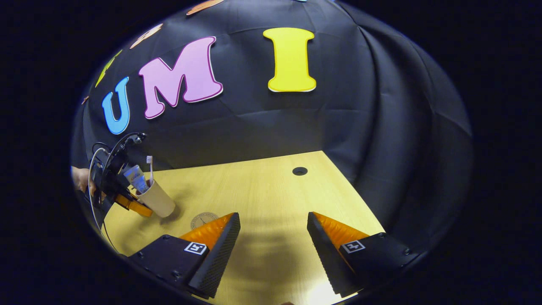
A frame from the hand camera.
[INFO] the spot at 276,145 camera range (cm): 56.5
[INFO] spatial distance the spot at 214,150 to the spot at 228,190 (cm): 23.0
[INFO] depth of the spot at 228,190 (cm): 41.7
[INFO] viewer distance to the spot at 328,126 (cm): 51.1
